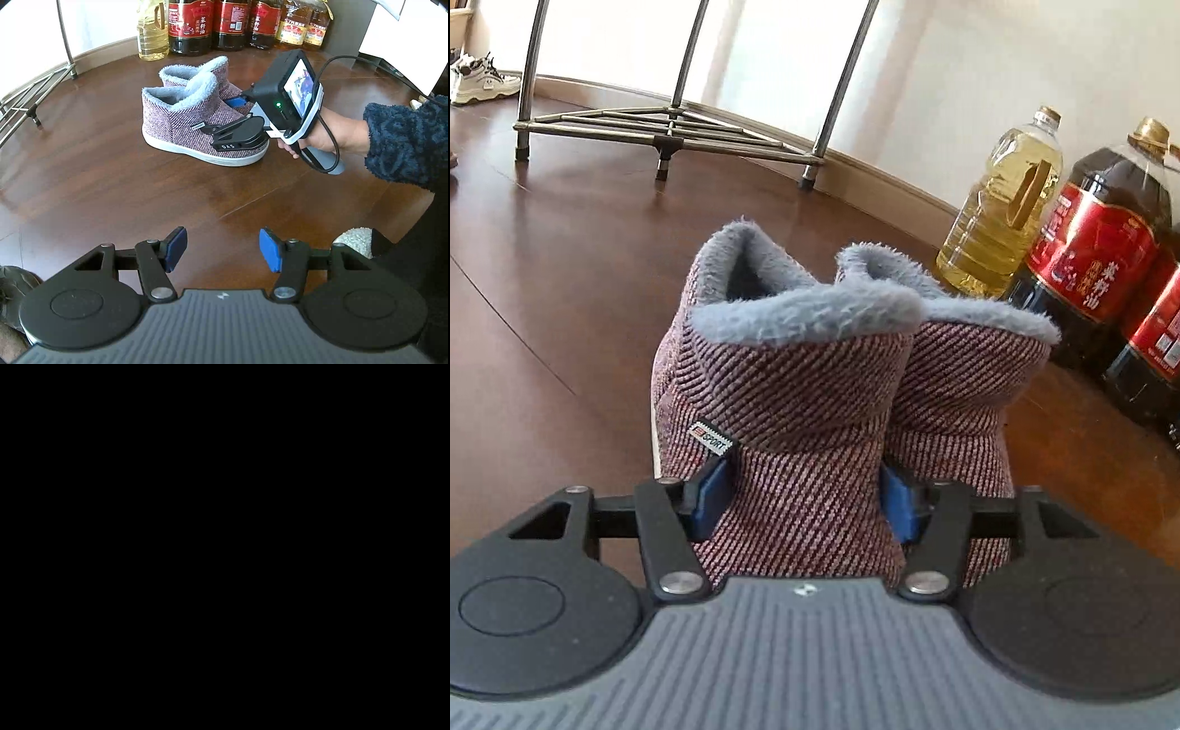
Q1. Order the spot at pixel [333, 107] and the white fluffy slipper located at [352, 240] by distance to the camera: which is closest?
A1. The white fluffy slipper located at [352, 240].

Q2. Report the depth value at the spot at pixel [346, 173]. Report lengths in metres.
A2. Approx. 0.409 metres.

Q3. Estimate the camera's range to the spot at pixel [373, 94]. Report lengths in metres.
A3. Approx. 0.664 metres.

Q4. I'm trying to figure out if the spot at pixel [98, 121] or the spot at pixel [278, 262] is closer to the camera. Which?
A4. The spot at pixel [278, 262].

Q5. how far away is the spot at pixel [265, 180] from the camera in this shot
Report lengths in metres.
A5. Approx. 0.373 metres.

